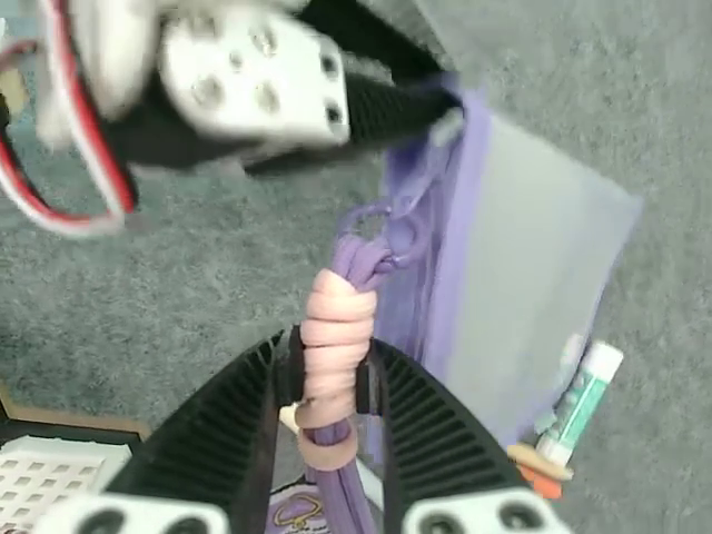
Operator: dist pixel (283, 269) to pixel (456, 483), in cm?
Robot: 19.4 cm
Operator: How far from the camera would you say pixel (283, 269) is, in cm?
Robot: 26.4 cm
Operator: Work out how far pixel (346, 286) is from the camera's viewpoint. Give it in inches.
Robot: 4.7 in
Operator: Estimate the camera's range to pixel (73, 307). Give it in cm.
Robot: 24.4 cm
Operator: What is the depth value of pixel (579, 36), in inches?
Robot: 11.5 in
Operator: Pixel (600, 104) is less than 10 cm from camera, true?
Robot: No
